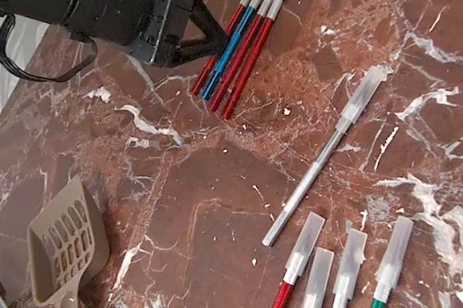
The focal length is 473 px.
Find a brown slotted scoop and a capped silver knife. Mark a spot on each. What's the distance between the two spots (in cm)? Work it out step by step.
Brown slotted scoop: at (69, 254), depth ≈ 47.0 cm
Capped silver knife: at (328, 154), depth ≈ 34.4 cm
Gap across the image ≈ 25.9 cm
Depth gap = 47.0 - 34.4 = 12.6 cm
Distance = √(gap across the image² + depth gap²) = √(25.9² + 12.6²) = 28.8 cm
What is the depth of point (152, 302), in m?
0.393
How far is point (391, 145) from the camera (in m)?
0.323
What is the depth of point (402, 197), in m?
0.306
